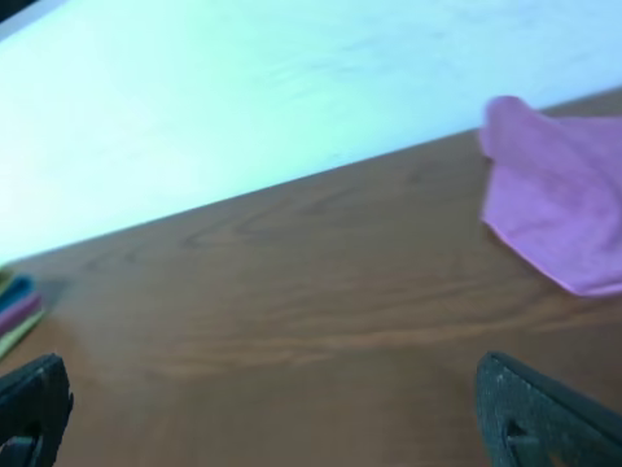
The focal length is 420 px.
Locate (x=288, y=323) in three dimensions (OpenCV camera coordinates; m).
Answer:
(-0.022, 0.085, 0.399)

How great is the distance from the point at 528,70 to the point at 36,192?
2.699 feet

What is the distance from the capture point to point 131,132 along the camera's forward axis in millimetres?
656

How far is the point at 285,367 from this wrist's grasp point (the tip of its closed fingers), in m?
0.27

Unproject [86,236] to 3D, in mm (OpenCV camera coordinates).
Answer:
(-448, 7, 794)

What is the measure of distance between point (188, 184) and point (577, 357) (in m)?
0.58

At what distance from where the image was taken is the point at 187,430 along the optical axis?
0.34m

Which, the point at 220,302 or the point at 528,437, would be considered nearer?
the point at 528,437

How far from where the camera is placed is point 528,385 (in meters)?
0.08

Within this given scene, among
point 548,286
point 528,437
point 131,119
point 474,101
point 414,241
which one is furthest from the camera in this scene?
point 131,119

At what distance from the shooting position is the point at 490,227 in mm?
413

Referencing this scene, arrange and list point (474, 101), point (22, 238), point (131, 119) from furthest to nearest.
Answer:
point (22, 238) → point (131, 119) → point (474, 101)

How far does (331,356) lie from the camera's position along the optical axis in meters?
0.35

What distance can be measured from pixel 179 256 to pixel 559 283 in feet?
1.45

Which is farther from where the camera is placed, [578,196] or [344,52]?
[344,52]

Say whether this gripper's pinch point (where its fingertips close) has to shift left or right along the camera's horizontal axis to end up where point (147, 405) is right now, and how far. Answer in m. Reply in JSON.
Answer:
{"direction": "left", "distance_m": 0.140}

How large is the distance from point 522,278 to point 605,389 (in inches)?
4.06

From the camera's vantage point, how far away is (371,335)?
1.169 feet

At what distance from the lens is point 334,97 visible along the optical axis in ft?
1.96

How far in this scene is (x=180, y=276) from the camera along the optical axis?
0.53 meters

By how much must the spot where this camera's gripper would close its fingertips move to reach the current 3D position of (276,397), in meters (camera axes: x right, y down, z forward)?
(-0.017, 0.097, 0.241)

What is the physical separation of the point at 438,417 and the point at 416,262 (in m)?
0.16

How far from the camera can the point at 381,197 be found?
519 mm

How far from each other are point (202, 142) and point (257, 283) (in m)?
0.30

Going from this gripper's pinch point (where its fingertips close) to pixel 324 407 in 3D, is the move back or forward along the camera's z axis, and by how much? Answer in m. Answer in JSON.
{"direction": "forward", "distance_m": 0.220}

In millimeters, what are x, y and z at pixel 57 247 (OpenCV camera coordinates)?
(-495, 27, 771)
